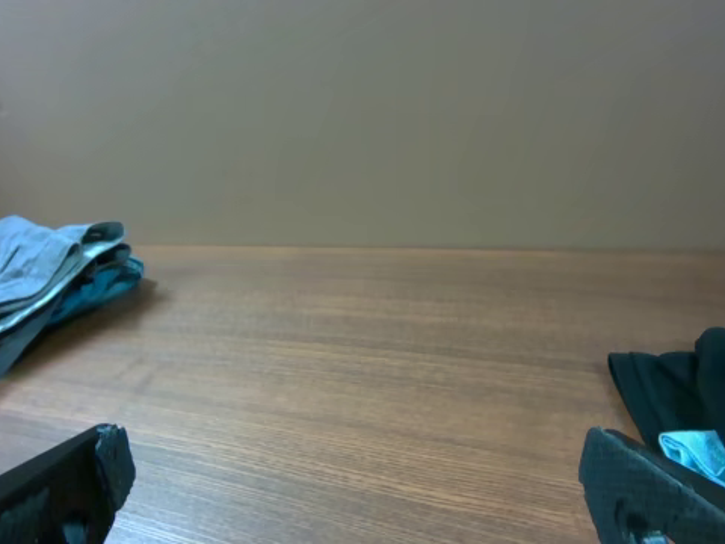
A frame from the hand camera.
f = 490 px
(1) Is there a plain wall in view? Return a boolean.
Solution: True
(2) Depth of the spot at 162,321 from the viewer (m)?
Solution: It's roughly 0.560 m from the lens.
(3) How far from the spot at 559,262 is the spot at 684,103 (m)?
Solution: Best guess: 0.197 m.
